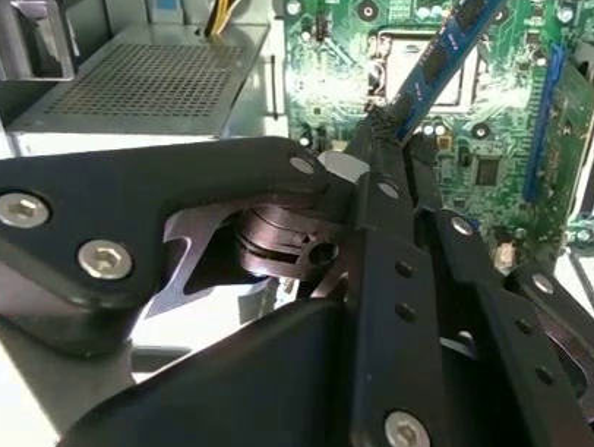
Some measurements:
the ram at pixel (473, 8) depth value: 145 millimeters
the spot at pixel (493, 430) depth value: 78 millimeters
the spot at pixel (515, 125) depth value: 355 millimeters
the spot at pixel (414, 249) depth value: 99 millimeters
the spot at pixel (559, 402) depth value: 78 millimeters
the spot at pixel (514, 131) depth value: 358 millimeters
